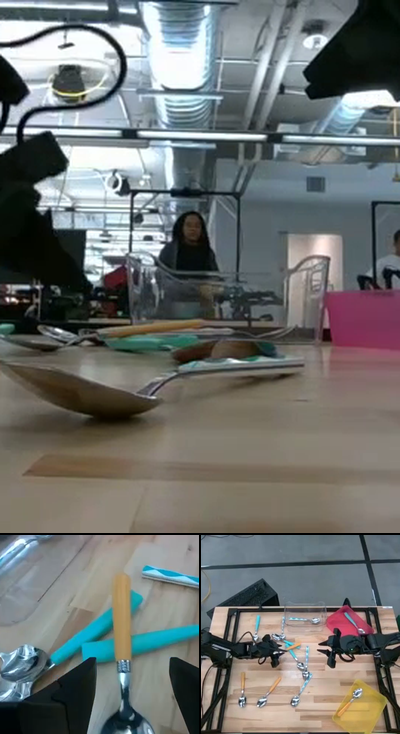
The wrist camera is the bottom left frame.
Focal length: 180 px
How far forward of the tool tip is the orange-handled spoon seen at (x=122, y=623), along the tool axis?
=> I'd say 60 millimetres.
